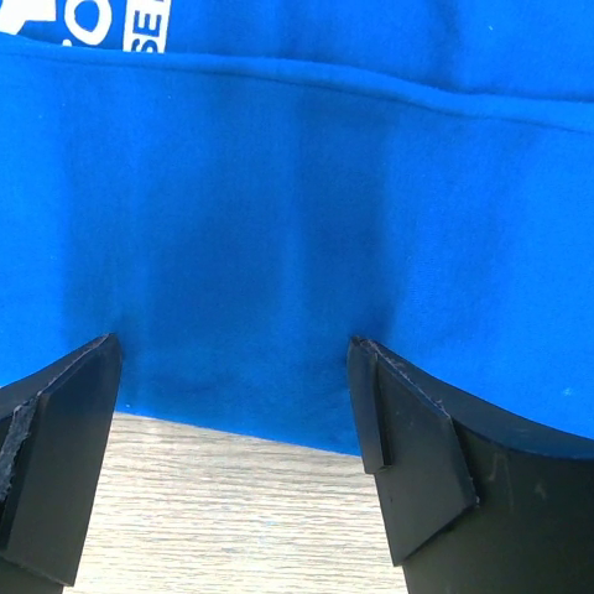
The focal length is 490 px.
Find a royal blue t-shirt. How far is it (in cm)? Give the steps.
Position in the image: (243, 210)
Edges: (241, 36), (241, 432)
Size in pixels = 432 - 36 = 396 px
True size: about 12.1 cm
Depth = focal length * true size / size in pixels = 490 * 12.1 / 396 = 15.0 cm
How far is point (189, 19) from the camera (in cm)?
13.2
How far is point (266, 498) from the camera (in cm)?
17.1
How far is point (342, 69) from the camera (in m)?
0.13
